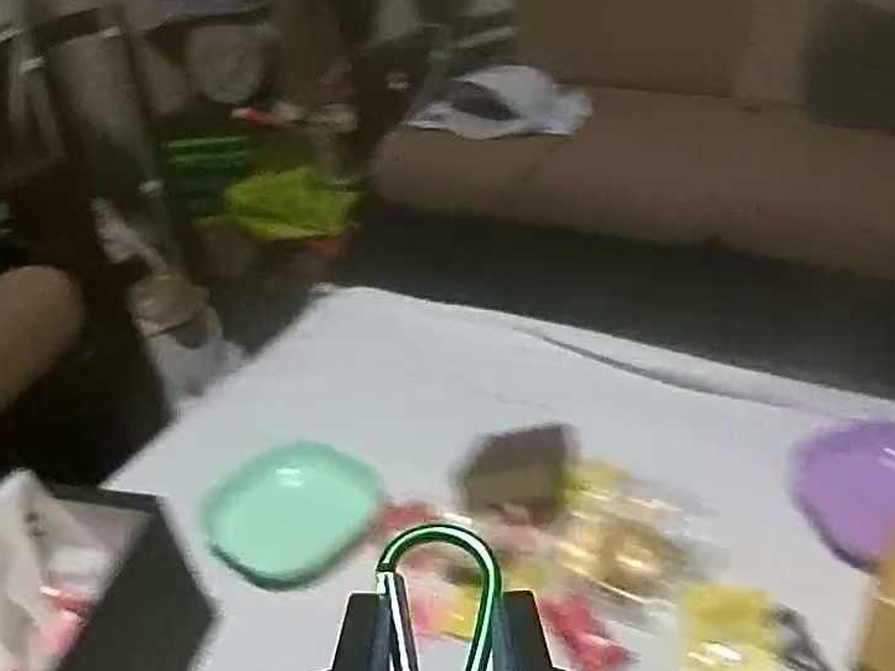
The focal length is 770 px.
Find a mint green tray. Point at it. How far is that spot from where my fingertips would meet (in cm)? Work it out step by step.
Where the fingertips would meet: at (440, 619), depth: about 12.9 cm
Mint green tray: at (294, 511), depth: about 58.6 cm
Ahead = object depth - fingertip depth = 58.6 - 12.9 = 45.7 cm
Right of the fingertips: about -11.0 cm
Down from the fingertips: about 4.4 cm
Total distance = sqrt(ahead^2 + right^2 + down^2) = sqrt(45.7^2 + (-11.0)^2 + 4.4^2) = 47.2 cm
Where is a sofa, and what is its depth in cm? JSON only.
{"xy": [827, 182], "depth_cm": 101.3}
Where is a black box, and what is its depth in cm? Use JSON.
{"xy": [164, 567], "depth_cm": 44.7}
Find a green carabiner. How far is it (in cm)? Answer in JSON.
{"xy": [443, 641], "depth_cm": 47.4}
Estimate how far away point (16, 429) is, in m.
1.02
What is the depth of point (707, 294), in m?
1.12
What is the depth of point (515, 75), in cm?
127.5
